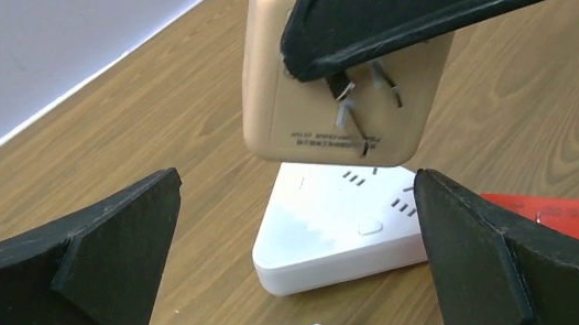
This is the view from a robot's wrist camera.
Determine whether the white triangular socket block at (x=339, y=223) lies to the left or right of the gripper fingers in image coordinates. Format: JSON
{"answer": "right"}

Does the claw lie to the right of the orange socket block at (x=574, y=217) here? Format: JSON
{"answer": false}

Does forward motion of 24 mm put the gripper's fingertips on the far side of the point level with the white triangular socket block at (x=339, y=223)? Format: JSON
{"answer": false}

